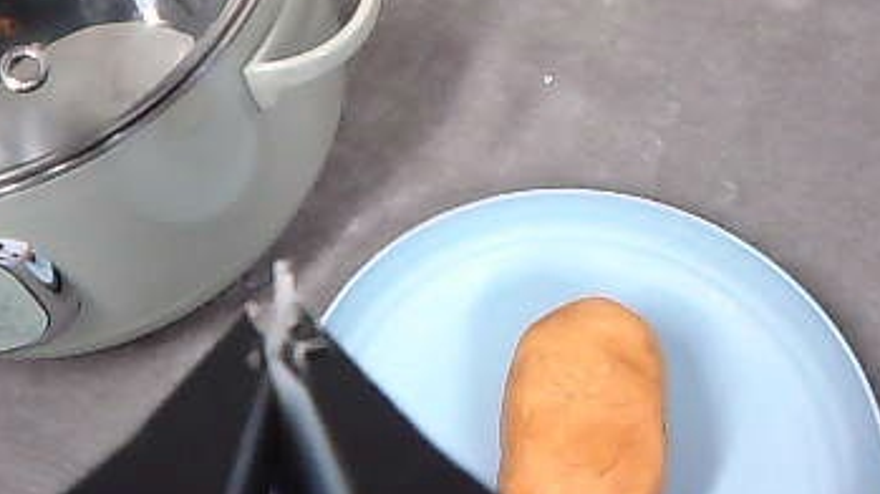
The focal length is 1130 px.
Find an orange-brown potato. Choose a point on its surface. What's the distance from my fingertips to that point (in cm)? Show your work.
Where the fingertips would meet: pixel (276, 336), depth ≈ 13.4 cm
Orange-brown potato: pixel (586, 396), depth ≈ 36.3 cm
Ahead = object depth − fingertip depth = 36.3 − 13.4 = 22.9 cm
Right of the fingertips ≈ 9.8 cm
Down from the fingertips ≈ 6.3 cm
Distance = √(ahead² + right² + down²) = √(22.9² + 9.8² + 6.3²) = 25.7 cm
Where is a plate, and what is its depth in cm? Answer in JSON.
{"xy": [780, 480], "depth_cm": 38.6}
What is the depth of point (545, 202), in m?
0.446
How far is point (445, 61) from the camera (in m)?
0.524
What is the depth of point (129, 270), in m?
0.411
